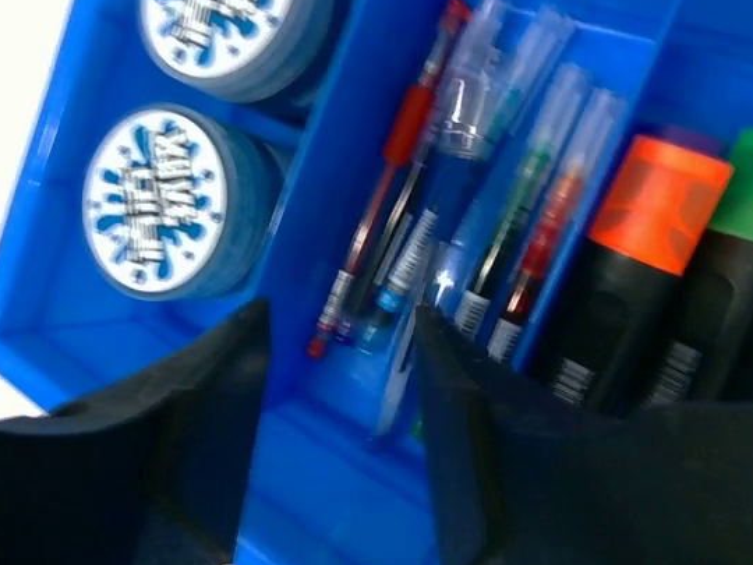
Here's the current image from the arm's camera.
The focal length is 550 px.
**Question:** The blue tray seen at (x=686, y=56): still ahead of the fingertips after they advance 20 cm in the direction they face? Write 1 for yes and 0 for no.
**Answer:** 0

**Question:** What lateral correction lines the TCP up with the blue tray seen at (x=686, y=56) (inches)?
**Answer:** Probably 4.3 in right.

